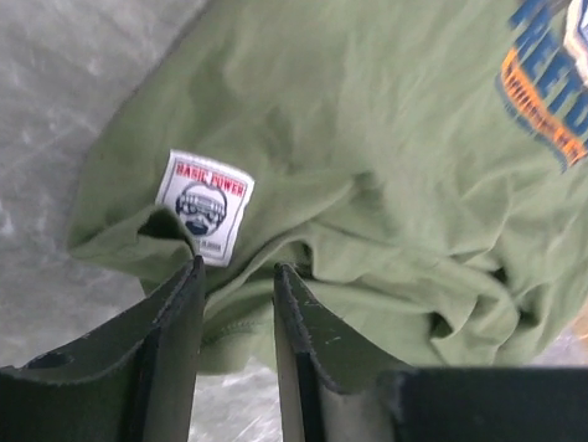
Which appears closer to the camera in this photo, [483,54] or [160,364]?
[160,364]

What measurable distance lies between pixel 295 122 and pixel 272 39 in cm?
3.5

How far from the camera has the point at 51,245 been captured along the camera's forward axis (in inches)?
7.43

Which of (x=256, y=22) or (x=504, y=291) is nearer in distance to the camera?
(x=256, y=22)

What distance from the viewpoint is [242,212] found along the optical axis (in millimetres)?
216

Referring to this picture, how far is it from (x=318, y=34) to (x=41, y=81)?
0.375 ft

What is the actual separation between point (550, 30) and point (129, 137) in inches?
9.93

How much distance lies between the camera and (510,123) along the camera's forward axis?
1.020 ft

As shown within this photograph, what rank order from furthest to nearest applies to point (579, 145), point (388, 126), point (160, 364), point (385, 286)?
point (579, 145), point (385, 286), point (388, 126), point (160, 364)

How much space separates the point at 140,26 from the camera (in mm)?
169

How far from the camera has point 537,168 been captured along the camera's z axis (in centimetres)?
31.9

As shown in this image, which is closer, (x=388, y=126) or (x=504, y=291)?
(x=388, y=126)

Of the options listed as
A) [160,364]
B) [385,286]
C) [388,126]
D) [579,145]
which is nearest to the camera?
[160,364]

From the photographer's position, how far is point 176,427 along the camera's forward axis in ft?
0.33

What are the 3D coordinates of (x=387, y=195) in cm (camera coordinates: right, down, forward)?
(4.4, -1.2, 23.4)

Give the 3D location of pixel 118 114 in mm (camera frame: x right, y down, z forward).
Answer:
(-67, -40, 179)

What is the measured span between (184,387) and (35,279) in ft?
0.39

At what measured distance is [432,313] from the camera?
345 millimetres

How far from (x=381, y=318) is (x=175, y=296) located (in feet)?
0.79

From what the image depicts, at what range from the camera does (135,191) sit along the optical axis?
194 mm

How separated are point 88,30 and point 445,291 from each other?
0.866 feet

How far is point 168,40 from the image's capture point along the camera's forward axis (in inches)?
6.95

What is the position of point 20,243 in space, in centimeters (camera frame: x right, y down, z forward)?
(-10.7, 0.9, 18.1)
